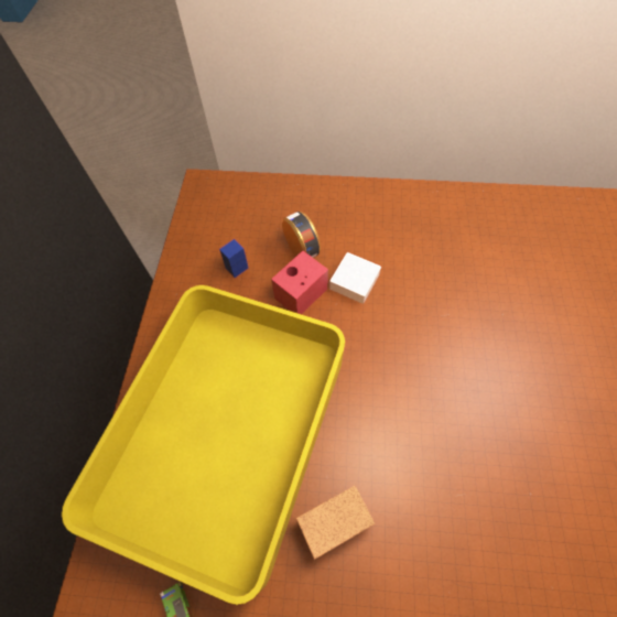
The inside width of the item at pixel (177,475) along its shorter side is 0.25 m.
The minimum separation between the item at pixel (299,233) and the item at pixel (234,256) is 0.09 m.
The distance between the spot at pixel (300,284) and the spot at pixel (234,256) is 0.13 m.
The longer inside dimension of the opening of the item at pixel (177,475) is 0.36 m.
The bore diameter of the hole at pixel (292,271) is 0.02 m.
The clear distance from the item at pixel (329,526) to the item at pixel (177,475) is 0.01 m.
